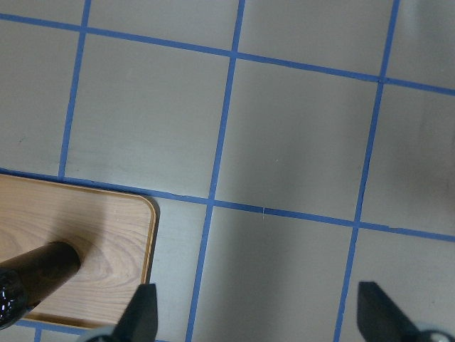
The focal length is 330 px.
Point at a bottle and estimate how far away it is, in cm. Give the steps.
Position in the image: (36, 274)
Edge pixels: (13, 258), (45, 298)
Span in the image = sqrt((45 - 13)**2 + (298 - 258)**2) = 51 px
Actual span ~ 6.5 cm
Depth = focal length * actual span / span in the image = 330 * 6.5 / 51 = 42.1 cm
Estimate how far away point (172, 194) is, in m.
0.532
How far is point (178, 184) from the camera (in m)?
0.532
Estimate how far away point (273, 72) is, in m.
0.533
